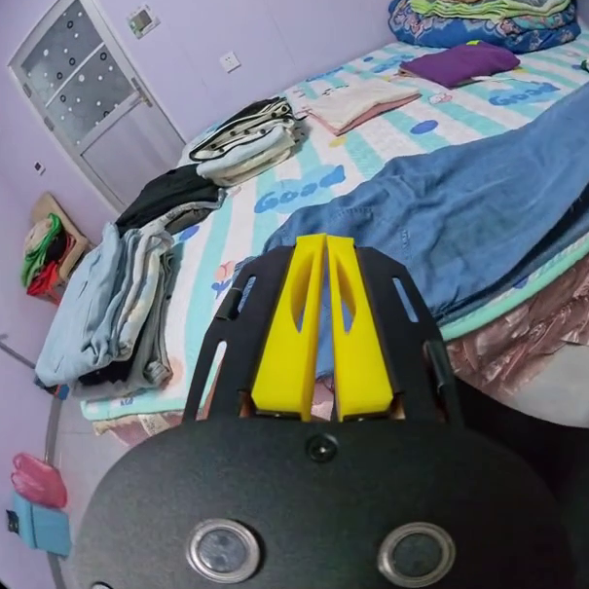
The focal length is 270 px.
The camera sees the spot at (471, 252) at a depth of 39.2 centimeters.
The camera is separated from the spot at (313, 222) by 52.8 centimeters.
The spot at (441, 152) is at a depth of 52.3 centimeters.
With the spot at (340, 32) set to zero depth, the spot at (173, 86) sits at 21.9 centimeters.
